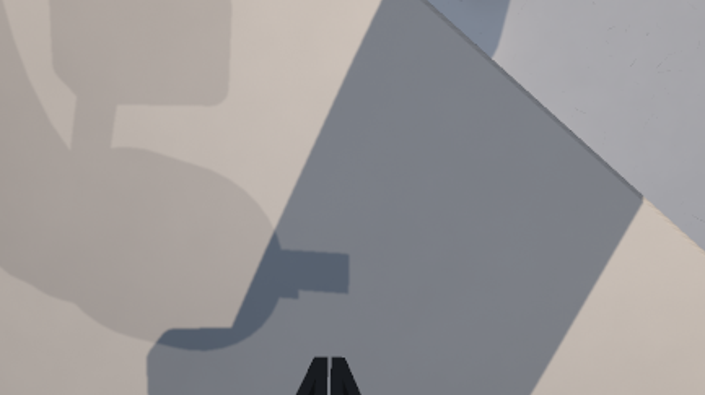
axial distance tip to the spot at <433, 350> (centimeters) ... 4.6
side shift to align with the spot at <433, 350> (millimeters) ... right 44
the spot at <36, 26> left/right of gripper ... left
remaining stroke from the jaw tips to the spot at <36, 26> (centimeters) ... 7.1
